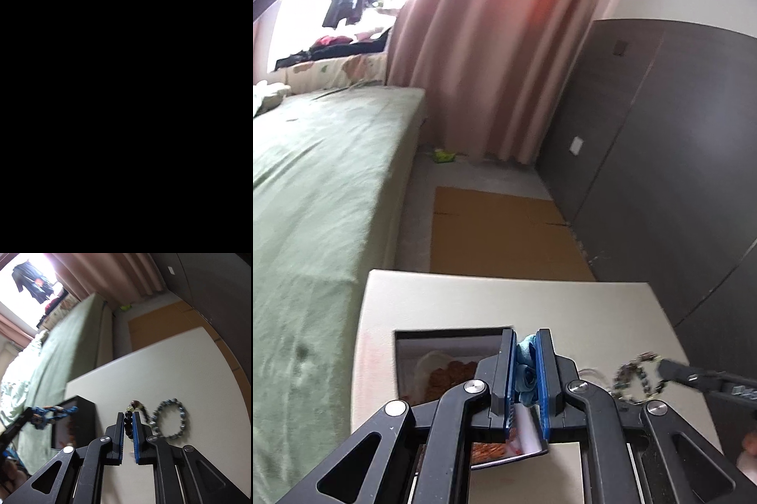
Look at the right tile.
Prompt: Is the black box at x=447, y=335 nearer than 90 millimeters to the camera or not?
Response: no

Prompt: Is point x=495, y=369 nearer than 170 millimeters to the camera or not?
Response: yes

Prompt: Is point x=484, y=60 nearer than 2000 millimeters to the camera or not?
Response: yes

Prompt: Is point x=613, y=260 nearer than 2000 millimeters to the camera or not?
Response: yes

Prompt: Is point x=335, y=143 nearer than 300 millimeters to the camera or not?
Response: no

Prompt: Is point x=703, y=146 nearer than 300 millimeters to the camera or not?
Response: no

